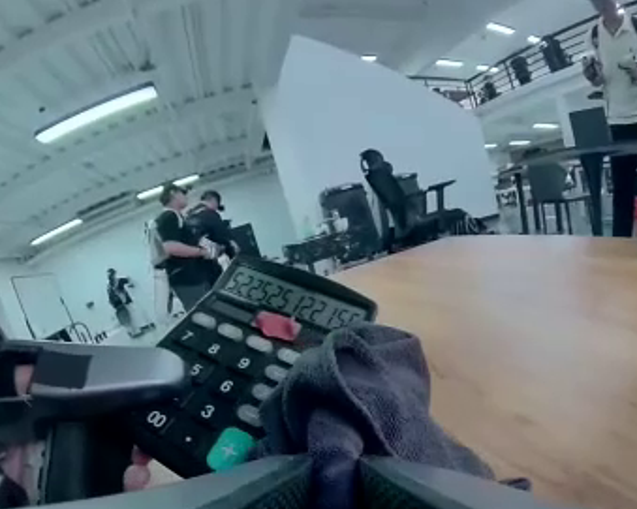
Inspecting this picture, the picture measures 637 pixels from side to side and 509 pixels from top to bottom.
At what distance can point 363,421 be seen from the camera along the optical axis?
9.4 cm

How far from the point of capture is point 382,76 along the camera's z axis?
13.821 ft

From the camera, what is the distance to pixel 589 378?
0.150m

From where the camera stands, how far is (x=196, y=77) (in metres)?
2.863

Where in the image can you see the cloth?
[348,393]

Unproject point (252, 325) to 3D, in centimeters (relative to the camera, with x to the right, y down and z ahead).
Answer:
(-4.2, 4.4, 17.1)

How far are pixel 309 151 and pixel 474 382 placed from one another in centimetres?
358.2

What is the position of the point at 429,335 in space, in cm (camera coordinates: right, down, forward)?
(13.3, 9.3, 31.2)

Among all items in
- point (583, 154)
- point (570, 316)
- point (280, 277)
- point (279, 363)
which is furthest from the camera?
point (583, 154)

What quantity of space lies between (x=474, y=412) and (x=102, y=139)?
4.278m

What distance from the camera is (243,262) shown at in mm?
212

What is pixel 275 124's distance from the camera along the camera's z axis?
335.5 cm

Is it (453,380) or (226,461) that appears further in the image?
(453,380)

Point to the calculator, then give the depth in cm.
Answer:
(235, 355), 15.2 cm

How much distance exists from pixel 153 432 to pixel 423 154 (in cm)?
477.3

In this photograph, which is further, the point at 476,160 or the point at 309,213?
the point at 476,160

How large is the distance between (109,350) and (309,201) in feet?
11.066

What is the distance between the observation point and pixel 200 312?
0.578ft

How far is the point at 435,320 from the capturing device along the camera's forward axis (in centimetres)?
35.1
